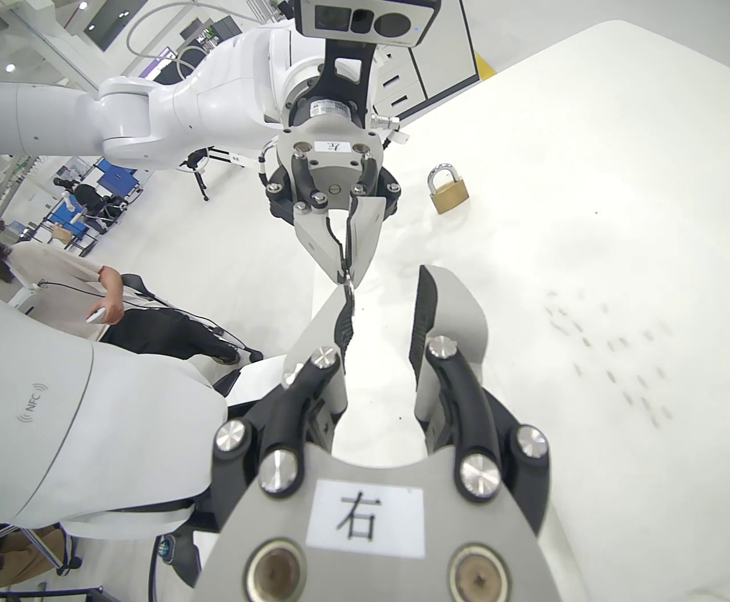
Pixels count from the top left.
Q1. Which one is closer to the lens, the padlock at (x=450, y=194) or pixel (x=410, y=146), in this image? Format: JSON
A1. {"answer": "padlock at (x=450, y=194)"}

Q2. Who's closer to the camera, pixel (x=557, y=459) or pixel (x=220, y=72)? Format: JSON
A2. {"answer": "pixel (x=557, y=459)"}

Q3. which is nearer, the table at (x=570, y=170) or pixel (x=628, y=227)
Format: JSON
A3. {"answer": "pixel (x=628, y=227)"}

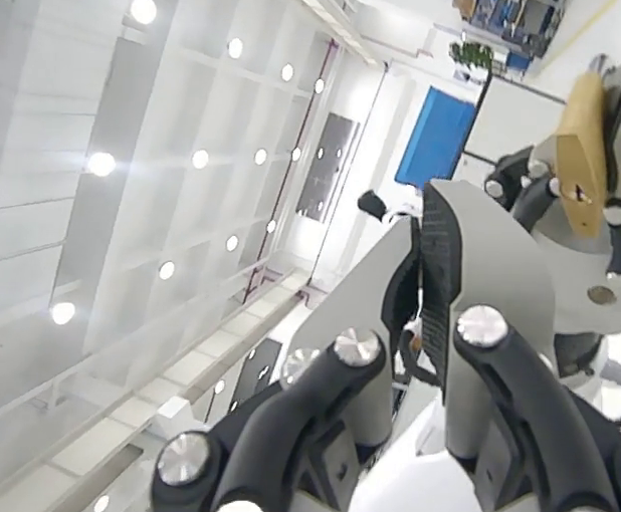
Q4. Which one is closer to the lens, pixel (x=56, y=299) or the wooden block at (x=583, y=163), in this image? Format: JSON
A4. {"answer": "wooden block at (x=583, y=163)"}

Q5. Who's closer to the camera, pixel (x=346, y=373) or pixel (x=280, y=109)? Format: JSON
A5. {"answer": "pixel (x=346, y=373)"}

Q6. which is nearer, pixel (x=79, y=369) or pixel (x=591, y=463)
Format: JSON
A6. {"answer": "pixel (x=591, y=463)"}

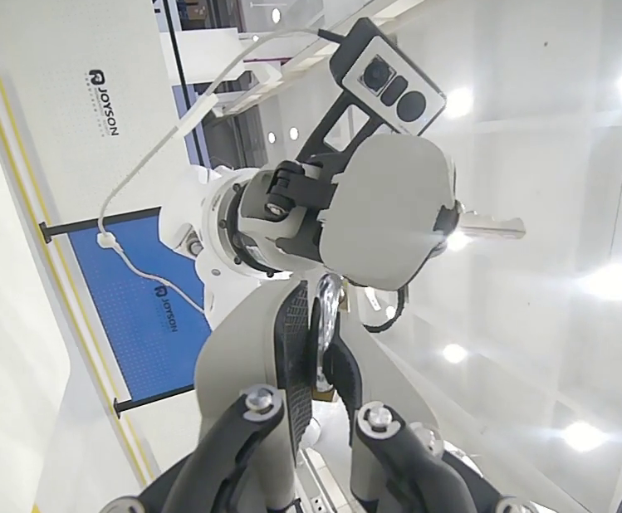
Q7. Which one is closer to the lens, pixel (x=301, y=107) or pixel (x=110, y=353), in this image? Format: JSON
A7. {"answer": "pixel (x=110, y=353)"}

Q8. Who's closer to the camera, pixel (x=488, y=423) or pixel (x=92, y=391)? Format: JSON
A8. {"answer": "pixel (x=92, y=391)"}

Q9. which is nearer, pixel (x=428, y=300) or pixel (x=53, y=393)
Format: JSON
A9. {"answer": "pixel (x=53, y=393)"}

